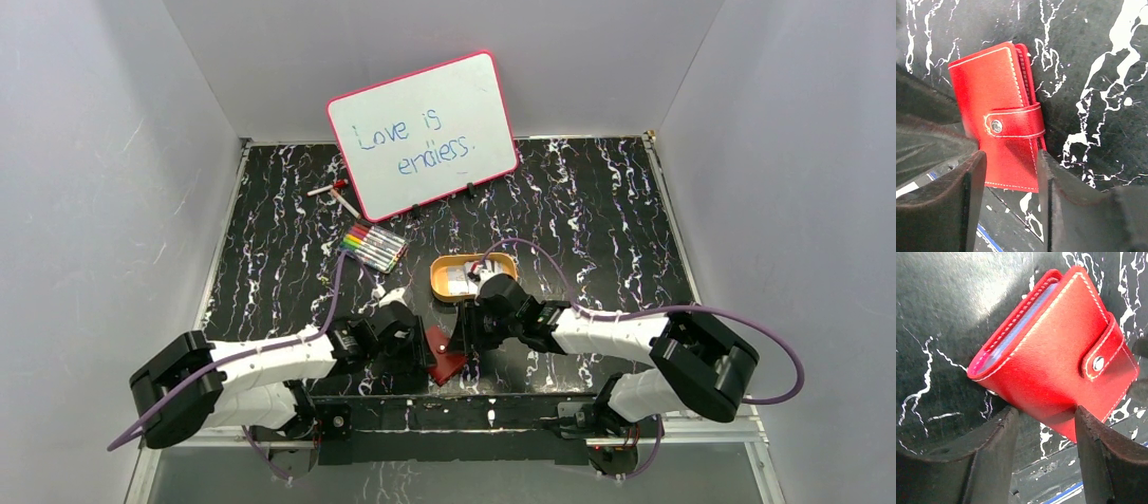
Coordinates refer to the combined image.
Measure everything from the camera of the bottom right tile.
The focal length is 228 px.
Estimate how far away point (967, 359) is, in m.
0.120
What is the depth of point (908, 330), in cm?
10.0
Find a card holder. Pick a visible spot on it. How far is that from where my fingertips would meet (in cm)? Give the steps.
Where the fingertips would meet: pixel (1045, 407), depth: about 14.9 cm
Card holder: pixel (1056, 351), depth: about 11.9 cm
Ahead = object depth - fingertip depth = 11.9 - 14.9 = -3.0 cm
Right of the fingertips: about 0.6 cm
Down from the fingertips: about -3.2 cm
Distance = sqrt(ahead^2 + right^2 + down^2) = sqrt((-3.0)^2 + 0.6^2 + (-3.2)^2) = 4.4 cm
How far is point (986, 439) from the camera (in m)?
0.086
